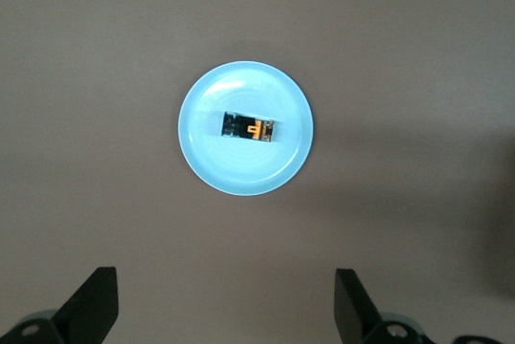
The blue plate @ x=240, y=166: how wide? Reply in plain English.
=> About 18.6 centimeters, judging by the image.
the depth at the blue plate @ x=240, y=166? Reply in plain English.
=> It's 53.3 centimeters away.
